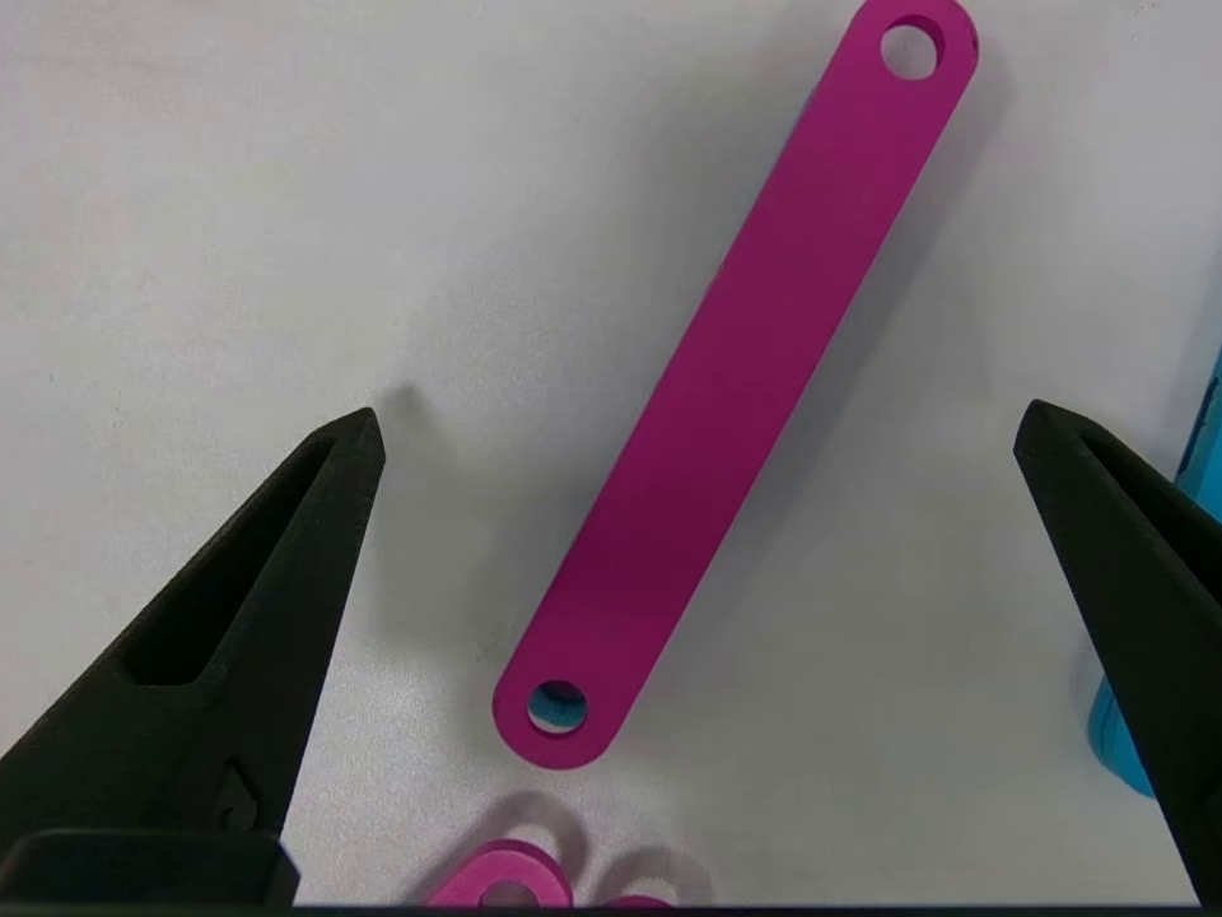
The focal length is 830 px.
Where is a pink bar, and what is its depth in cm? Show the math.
Location: (876, 116)
Endpoints: (678, 347), (792, 408)
Size in pixels = √((792 - 678)² + (408 - 347)²) = 129 px
Real size ≈ 2.0 cm
Depth = focal length × real size / size in pixels = 830 × 2.0 / 129 = 12.9 cm
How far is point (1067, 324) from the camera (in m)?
0.14
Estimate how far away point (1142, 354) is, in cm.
14.0
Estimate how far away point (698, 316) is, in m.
0.13
